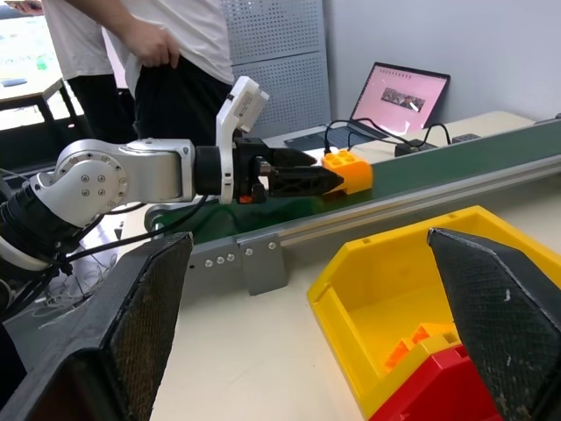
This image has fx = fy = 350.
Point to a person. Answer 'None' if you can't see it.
(140, 52)
